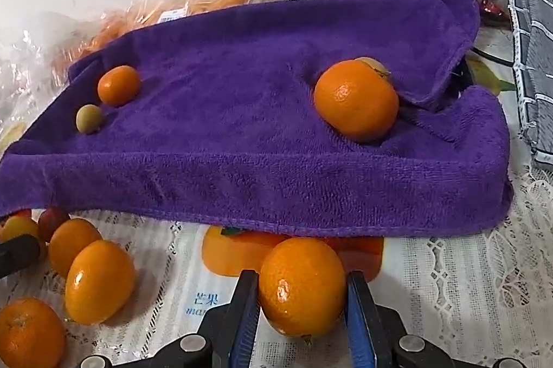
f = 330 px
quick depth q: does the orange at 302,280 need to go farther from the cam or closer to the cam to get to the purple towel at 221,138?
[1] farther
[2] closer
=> [1] farther
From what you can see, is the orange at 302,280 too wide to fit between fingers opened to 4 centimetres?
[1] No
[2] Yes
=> [1] No
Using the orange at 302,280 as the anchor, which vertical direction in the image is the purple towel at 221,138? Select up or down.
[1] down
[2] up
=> [2] up
